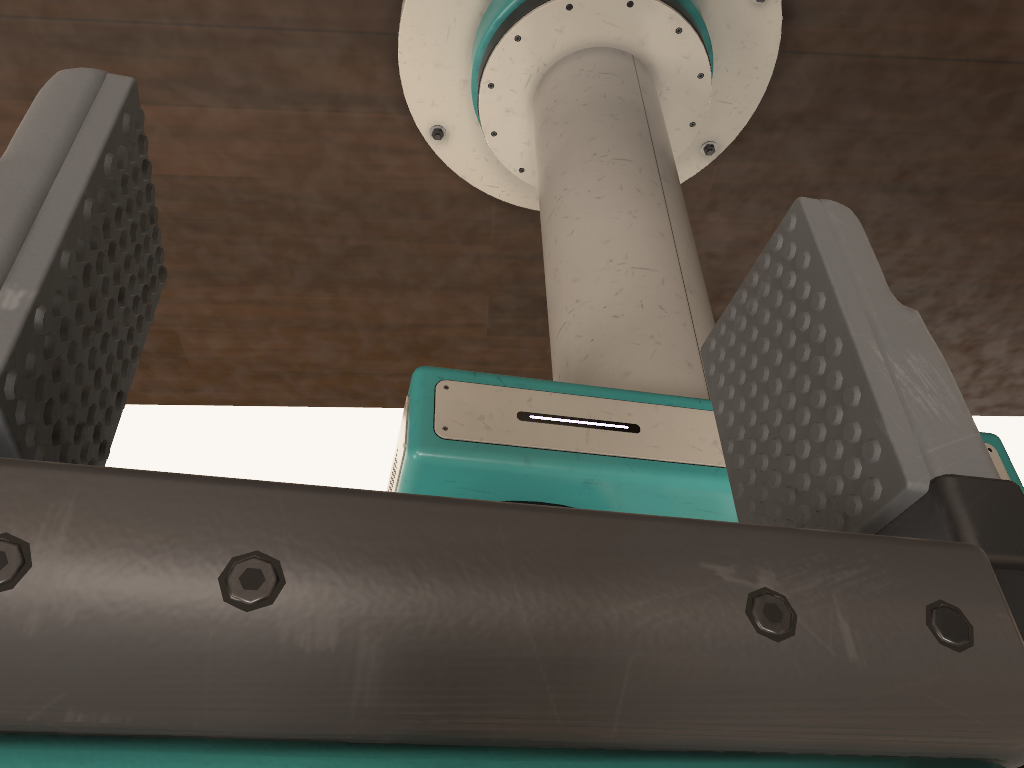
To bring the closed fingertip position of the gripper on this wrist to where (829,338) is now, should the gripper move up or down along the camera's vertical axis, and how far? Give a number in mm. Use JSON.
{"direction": "down", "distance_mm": 17}

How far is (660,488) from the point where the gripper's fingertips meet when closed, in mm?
449

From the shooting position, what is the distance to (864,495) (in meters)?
0.099

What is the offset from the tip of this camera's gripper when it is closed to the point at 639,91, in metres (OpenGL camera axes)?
(0.163, 0.334, -0.856)

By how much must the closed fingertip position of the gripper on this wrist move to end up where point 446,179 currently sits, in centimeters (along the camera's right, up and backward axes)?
(-10.3, 32.1, -122.7)

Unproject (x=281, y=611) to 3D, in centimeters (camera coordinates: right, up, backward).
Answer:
(-1.7, -1.7, -6.0)

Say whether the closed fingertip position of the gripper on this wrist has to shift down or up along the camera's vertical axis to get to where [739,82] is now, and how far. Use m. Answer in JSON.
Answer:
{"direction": "up", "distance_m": 0.417}

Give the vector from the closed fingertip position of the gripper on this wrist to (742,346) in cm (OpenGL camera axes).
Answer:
(4.5, -1.7, -0.6)

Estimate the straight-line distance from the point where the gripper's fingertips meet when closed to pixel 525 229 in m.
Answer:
1.345

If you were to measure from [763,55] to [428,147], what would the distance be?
1.721 feet

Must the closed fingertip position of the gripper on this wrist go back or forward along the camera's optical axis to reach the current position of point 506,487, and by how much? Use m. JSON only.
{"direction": "forward", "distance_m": 0.418}

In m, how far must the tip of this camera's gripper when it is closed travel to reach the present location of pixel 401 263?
1.406

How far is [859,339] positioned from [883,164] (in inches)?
56.25

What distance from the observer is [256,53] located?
1.168 m

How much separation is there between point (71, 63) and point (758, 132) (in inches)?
41.26

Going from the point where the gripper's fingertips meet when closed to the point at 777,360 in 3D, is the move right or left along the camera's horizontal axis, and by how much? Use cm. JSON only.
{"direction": "right", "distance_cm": 4.7}

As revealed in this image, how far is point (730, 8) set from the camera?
108.9 centimetres

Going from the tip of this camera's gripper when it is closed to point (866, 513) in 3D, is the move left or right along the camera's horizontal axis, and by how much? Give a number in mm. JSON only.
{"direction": "right", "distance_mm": 50}

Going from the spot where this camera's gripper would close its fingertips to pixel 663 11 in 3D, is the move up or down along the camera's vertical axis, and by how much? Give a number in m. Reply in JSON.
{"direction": "up", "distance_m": 0.435}

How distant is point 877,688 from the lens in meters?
0.068
